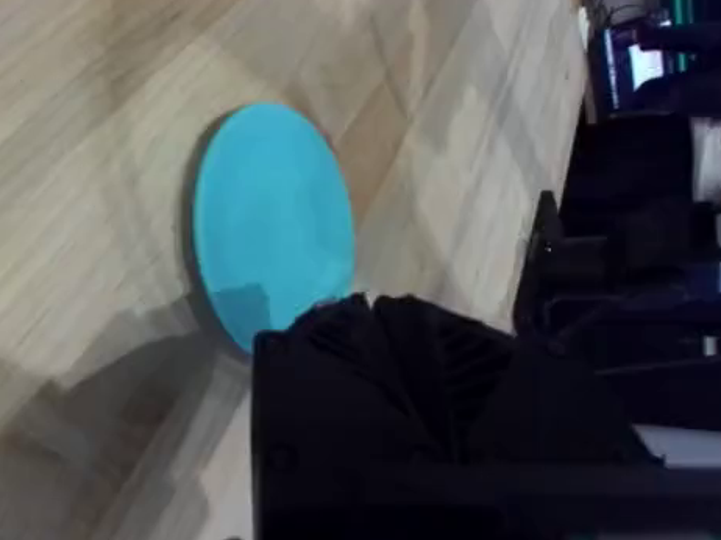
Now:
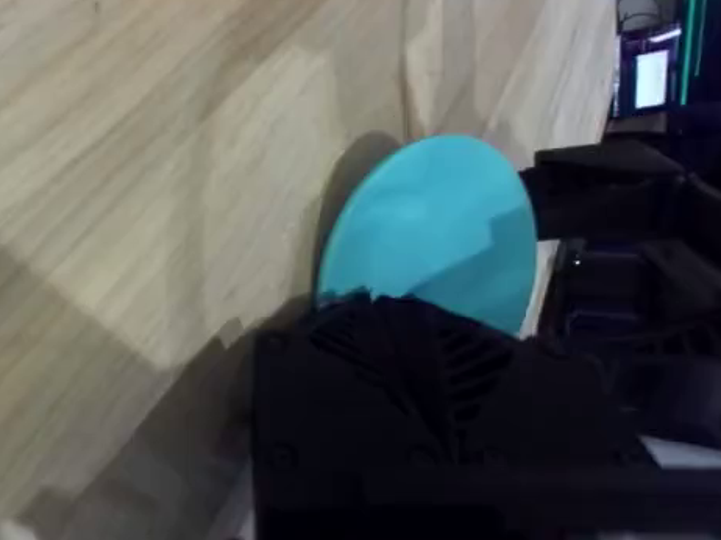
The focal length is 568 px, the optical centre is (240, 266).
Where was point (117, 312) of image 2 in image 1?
[6, 300]
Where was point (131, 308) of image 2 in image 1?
[20, 297]
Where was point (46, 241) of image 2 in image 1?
out of view
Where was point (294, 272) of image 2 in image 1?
[190, 265]
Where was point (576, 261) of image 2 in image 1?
[548, 248]
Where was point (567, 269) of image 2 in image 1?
[539, 257]
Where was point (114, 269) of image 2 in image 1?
[0, 266]
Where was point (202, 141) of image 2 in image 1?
[78, 160]
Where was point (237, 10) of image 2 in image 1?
[104, 53]
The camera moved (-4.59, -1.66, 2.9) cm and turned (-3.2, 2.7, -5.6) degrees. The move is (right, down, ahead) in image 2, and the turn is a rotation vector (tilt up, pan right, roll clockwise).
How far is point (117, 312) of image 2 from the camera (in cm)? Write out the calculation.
Same point in image 1: (6, 300)
Lens distortion: small
With the camera's turn undone = (6, 300) rotated by (3.2, -2.7, 5.6) degrees = (-26, 244)
Disparity in x = -26 - 117 = -143 px
Pixels from centre = -26 - 240 = -266 px
Depth = (focal length * move right - pixels from centre * move ahead) / disparity = (568 * (-4.59) - (-266) * 2.9) / (-143) = (-2607.12 - (-771.4)) / (-143) = -1835.72 / (-143) = 12.8 cm
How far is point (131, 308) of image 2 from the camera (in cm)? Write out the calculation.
Same point in image 1: (20, 297)
Lens distortion: small
With the camera's turn undone = (20, 297) rotated by (3.2, -2.7, 5.6) degrees = (-12, 242)
Disparity in x = -12 - 131 = -143 px
Pixels from centre = -12 - 240 = -252 px
Depth = (focal length * move right - pixels from centre * move ahead) / disparity = (568 * (-4.59) - (-252) * 2.9) / (-143) = (-2607.12 - (-730.8)) / (-143) = -1876.32 / (-143) = 13.1 cm
